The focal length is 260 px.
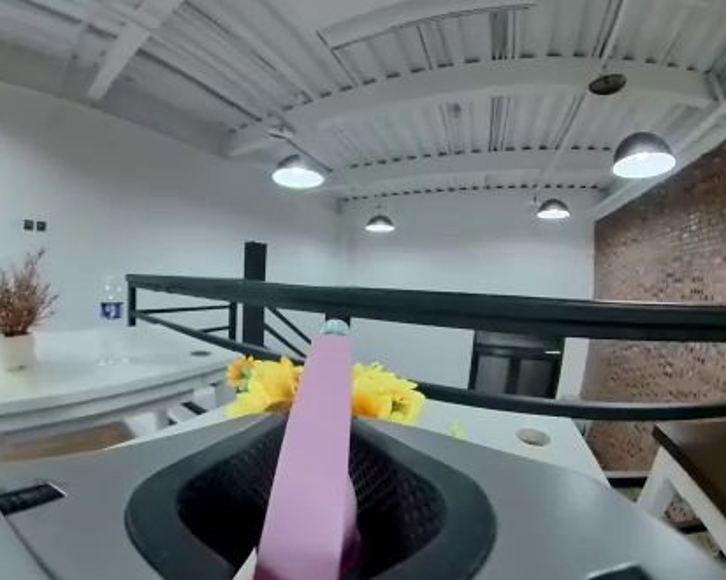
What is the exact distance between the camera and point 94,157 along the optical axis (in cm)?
168.7

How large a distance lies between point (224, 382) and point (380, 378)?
2.300 feet

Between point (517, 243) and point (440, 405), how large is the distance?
503.6 cm

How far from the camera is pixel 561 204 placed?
3.434 meters

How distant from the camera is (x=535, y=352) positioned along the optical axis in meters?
5.140

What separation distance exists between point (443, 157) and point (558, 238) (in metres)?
2.649

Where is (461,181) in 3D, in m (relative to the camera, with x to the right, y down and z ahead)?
(1.873, -1.982, 4.695)

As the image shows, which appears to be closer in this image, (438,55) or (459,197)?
(438,55)

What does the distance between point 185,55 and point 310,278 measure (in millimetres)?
3902

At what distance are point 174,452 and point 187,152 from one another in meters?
3.761

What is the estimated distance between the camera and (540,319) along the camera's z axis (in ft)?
1.707

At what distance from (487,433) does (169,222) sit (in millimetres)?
3418

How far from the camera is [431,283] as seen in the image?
5.179 metres

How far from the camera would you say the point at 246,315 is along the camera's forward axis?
97.19 inches

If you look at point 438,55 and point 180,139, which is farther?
point 180,139

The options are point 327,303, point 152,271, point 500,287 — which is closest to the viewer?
point 327,303

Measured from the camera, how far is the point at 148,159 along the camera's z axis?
7.275ft

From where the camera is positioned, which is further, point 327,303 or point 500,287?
point 500,287

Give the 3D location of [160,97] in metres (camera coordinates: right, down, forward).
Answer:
(-2.238, -2.234, 2.068)

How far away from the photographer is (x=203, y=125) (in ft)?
8.913

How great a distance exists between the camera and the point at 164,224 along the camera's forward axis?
2.492 meters

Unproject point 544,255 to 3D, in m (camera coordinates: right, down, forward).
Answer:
(3.323, -0.591, 4.496)

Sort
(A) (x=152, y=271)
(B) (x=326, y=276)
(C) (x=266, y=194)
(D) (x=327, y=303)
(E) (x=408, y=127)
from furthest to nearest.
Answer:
(B) (x=326, y=276) > (C) (x=266, y=194) > (E) (x=408, y=127) > (A) (x=152, y=271) > (D) (x=327, y=303)
